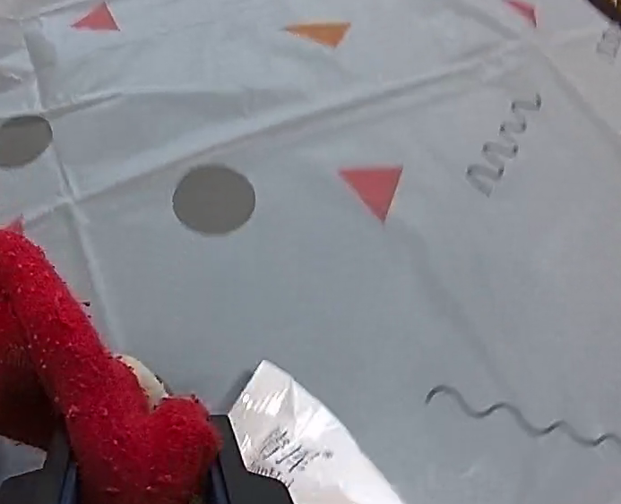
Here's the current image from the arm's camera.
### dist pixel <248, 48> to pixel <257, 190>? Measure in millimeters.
Estimated: 85 millimeters.

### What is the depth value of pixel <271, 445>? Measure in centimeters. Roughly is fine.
It's roughly 14 centimeters from the lens.

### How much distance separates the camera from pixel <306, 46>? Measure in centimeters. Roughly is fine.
Close to 26 centimeters.

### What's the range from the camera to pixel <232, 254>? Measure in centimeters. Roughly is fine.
Estimated at 20 centimeters.

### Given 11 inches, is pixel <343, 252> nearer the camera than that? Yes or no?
Yes

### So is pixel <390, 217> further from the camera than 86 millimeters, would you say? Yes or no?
Yes

